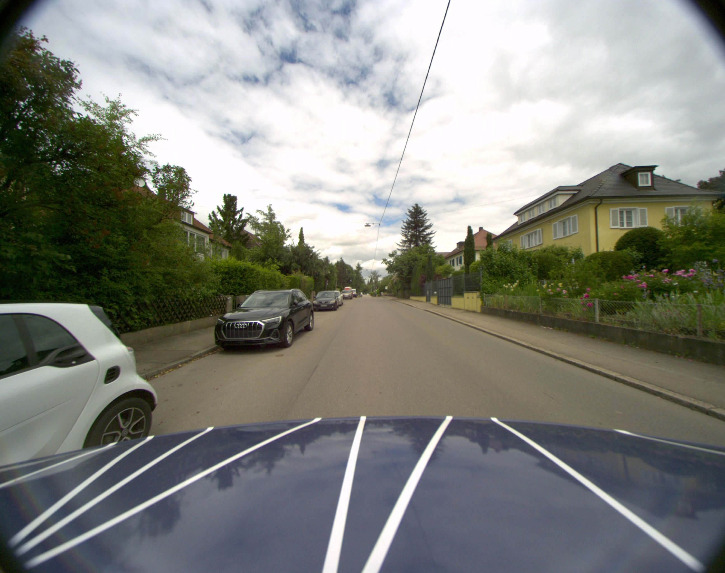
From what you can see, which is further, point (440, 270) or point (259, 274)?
point (440, 270)

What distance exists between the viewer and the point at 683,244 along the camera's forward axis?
11820 millimetres

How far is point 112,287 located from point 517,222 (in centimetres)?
3402

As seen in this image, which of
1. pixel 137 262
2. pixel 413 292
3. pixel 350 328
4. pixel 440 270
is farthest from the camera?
pixel 413 292

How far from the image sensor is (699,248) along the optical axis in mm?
11055

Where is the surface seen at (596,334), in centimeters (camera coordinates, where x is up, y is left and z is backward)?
(-116, -599, -656)

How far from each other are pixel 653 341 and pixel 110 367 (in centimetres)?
877

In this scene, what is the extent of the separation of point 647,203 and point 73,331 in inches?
1090

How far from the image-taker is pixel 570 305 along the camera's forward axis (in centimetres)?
803

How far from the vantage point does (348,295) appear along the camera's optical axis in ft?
136

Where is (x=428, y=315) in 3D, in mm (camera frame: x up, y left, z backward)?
(-1508, -3773, -14788)

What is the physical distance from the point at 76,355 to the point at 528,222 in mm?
30487

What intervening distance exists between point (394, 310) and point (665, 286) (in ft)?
41.9

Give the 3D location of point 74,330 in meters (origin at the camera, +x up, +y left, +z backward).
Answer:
(-0.35, 2.51, -2.21)

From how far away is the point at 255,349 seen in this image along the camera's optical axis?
20.0ft

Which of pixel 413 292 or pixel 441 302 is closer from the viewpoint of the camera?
pixel 441 302

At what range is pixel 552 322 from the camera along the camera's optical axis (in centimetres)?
811

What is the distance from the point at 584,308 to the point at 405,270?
25.5 meters

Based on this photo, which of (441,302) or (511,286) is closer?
(511,286)

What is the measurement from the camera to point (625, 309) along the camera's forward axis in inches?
271

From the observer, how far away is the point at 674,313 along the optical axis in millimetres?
5104

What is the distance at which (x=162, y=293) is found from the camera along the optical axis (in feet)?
26.1

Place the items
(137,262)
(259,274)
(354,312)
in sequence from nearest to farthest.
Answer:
(137,262) < (259,274) < (354,312)
